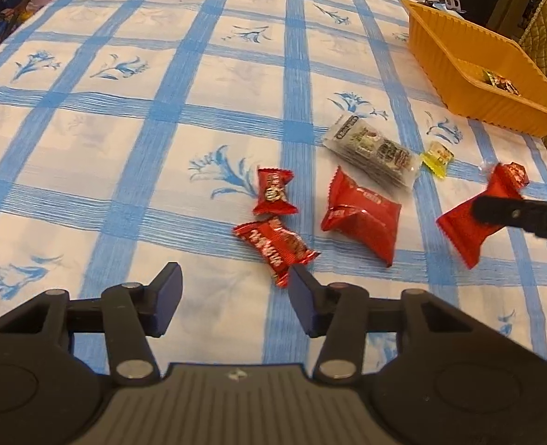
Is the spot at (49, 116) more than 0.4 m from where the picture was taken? no
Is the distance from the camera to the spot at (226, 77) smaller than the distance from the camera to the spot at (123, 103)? no
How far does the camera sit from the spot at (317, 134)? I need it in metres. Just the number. 0.306
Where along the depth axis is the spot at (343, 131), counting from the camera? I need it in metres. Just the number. 0.286
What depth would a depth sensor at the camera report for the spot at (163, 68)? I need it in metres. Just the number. 0.318
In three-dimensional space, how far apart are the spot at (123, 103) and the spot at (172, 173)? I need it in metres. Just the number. 0.097
